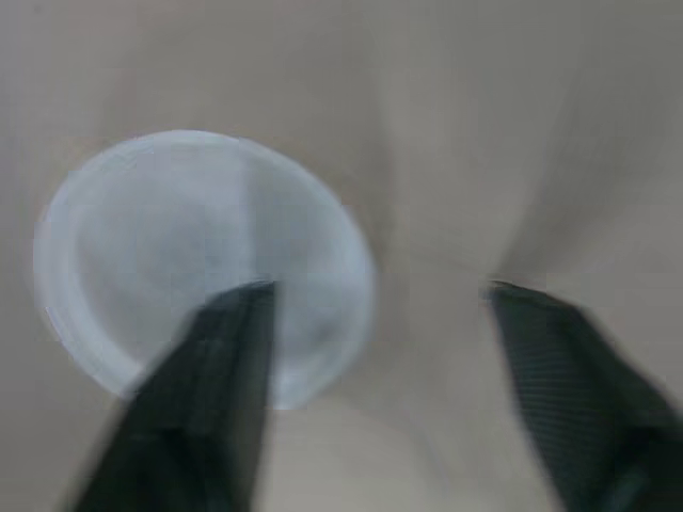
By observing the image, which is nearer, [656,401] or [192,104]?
[656,401]

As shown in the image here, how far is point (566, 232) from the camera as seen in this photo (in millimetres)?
93

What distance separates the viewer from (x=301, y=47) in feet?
0.267

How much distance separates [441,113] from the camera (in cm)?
8.6

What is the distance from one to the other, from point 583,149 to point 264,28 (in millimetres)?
70

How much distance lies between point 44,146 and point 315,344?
0.073m

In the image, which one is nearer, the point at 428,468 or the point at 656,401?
the point at 656,401

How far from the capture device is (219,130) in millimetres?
86

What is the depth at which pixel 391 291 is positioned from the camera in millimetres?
98

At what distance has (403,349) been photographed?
101 mm

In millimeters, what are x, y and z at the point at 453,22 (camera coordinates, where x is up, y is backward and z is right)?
(46, -80, 21)

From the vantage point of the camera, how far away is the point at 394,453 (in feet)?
0.346

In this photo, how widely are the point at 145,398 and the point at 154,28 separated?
0.224 ft

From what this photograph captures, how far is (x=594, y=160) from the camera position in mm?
89

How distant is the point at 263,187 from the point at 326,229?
0.017 meters

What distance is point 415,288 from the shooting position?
0.319 feet

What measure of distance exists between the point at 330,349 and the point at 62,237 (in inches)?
2.60

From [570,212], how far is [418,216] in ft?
0.111

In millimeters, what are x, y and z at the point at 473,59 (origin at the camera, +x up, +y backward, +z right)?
(39, -82, 26)

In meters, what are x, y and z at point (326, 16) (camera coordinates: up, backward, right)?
(0.046, -0.080, -0.003)
